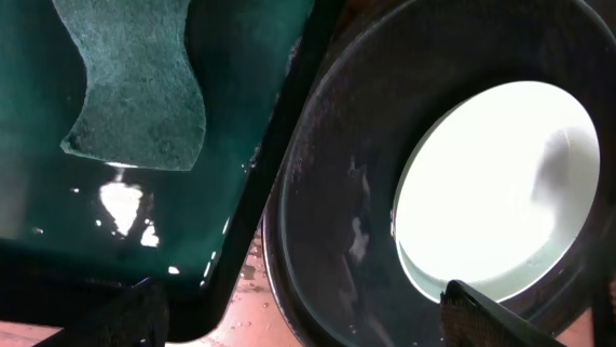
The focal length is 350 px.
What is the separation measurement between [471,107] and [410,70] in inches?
2.34

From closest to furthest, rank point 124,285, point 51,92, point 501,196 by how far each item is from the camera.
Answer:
point 51,92, point 124,285, point 501,196

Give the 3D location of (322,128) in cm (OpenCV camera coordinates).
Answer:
(0.9, -3.0, 23.2)

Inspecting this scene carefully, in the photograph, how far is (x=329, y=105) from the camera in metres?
0.23

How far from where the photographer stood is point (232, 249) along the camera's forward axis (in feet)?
0.76

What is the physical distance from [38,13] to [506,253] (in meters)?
0.38

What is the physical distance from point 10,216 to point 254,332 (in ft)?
0.58

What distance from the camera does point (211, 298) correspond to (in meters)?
0.24

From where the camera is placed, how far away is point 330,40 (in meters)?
0.21

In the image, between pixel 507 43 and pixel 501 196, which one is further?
pixel 501 196

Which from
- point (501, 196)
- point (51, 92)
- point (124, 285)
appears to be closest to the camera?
point (51, 92)

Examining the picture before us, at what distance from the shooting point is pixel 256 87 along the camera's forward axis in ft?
0.71

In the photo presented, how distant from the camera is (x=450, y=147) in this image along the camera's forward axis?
0.879 feet

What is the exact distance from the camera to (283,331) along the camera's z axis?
0.28 meters

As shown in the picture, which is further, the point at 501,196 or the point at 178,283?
the point at 501,196

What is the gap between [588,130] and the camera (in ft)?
0.96

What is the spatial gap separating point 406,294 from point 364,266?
0.05 metres

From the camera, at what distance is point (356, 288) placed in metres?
0.28

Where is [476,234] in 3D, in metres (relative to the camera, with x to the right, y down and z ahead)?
(0.145, 0.052, 0.301)

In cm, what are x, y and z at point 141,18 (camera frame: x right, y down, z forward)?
(-8.8, -8.1, 18.2)

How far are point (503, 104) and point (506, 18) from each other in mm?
60

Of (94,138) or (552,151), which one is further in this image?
(552,151)

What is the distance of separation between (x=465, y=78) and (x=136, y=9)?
0.22 meters
